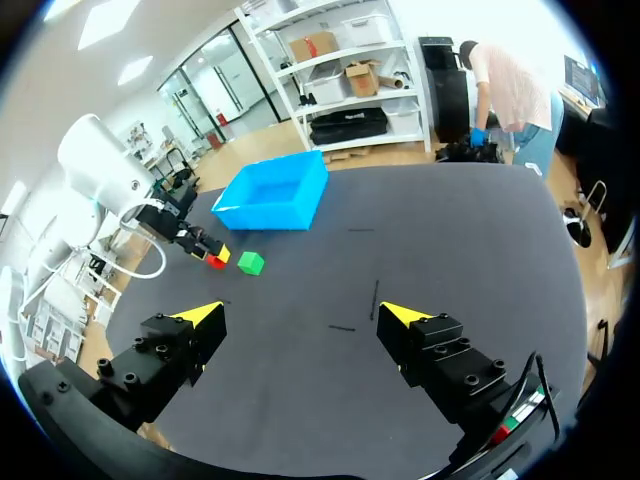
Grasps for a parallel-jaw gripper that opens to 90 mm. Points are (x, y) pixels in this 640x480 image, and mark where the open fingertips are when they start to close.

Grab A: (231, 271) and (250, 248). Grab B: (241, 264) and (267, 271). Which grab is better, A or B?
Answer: B

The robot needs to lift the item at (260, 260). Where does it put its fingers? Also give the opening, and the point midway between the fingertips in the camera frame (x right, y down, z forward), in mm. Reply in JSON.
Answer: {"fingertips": [[243, 278], [263, 253]], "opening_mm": 59, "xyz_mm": [-101, 60, 375]}

